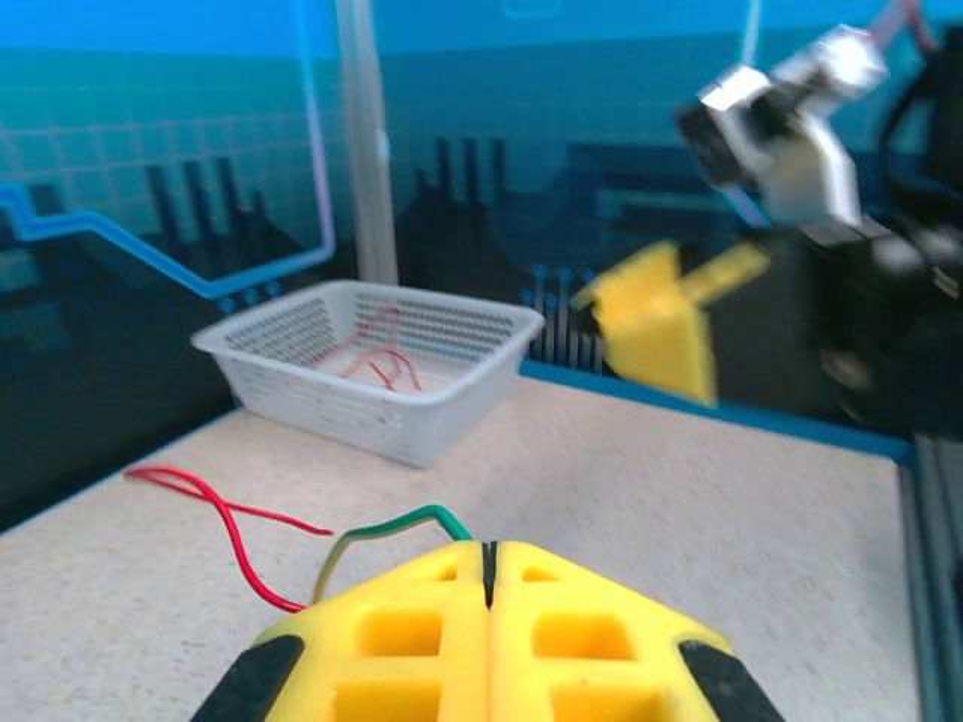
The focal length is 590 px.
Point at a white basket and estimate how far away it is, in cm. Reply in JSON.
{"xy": [303, 372], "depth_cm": 58.2}
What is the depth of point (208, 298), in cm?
69.7
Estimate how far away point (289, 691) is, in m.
0.055
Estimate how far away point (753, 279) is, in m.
0.190
